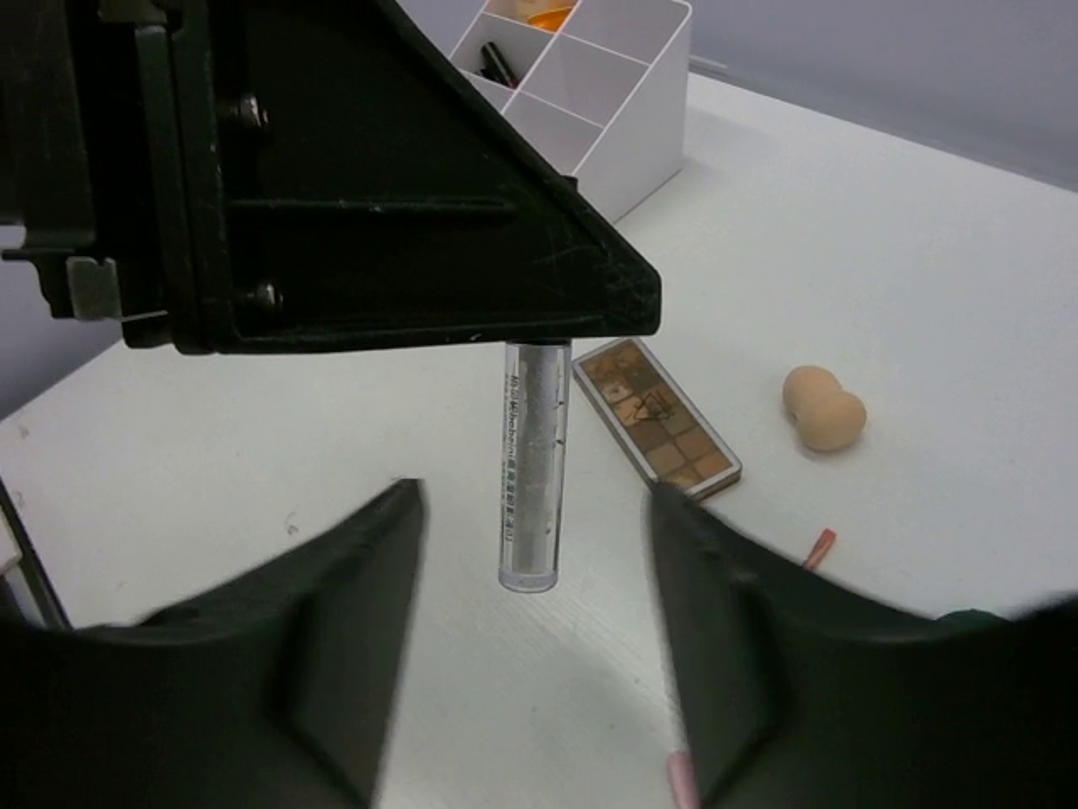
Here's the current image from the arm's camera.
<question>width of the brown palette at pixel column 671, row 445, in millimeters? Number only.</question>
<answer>53</answer>
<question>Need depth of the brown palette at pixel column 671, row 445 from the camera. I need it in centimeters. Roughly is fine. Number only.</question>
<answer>41</answer>
